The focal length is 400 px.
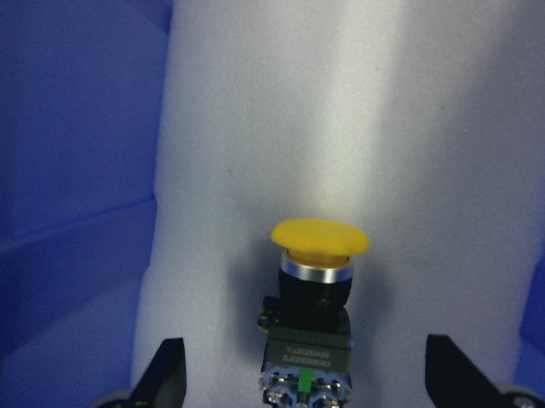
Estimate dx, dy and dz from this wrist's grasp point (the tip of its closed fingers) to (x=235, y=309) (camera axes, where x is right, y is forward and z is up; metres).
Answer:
(-0.030, 0.025, 0.008)

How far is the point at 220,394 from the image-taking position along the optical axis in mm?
191

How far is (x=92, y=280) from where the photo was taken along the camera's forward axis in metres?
0.138

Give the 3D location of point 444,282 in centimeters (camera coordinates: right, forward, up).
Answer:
(7.5, 17.5, -3.5)

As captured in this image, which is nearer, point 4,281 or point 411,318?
point 4,281

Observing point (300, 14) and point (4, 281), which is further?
point (300, 14)

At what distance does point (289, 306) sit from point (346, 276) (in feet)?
0.085

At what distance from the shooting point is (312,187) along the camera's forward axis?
176 mm

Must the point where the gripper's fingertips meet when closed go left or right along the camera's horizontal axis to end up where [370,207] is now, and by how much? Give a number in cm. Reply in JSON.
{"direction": "right", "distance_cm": 3.1}

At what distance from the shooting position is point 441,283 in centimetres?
17.5

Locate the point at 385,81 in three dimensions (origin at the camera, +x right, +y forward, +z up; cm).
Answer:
(4.7, 16.8, 5.2)

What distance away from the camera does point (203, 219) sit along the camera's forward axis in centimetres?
18.1

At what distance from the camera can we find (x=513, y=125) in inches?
6.49

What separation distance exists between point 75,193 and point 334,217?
4.09 inches

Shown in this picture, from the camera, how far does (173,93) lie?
6.89 inches

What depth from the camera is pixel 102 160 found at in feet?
0.444

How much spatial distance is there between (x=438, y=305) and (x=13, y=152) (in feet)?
0.554

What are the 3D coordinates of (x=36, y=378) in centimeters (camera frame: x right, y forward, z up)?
(-7.1, 11.8, -5.2)

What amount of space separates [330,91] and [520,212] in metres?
0.096

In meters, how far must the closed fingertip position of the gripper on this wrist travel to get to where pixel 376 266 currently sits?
0.048

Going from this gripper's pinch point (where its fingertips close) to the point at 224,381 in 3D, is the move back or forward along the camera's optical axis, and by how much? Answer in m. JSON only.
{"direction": "forward", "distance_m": 0.030}

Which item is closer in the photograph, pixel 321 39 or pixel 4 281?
pixel 4 281

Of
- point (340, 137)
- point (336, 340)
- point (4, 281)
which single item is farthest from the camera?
point (340, 137)

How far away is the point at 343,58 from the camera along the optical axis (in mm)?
168

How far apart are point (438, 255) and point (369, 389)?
0.231 feet

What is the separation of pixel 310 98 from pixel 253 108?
25 millimetres

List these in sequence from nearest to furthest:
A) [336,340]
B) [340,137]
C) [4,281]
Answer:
[4,281]
[336,340]
[340,137]
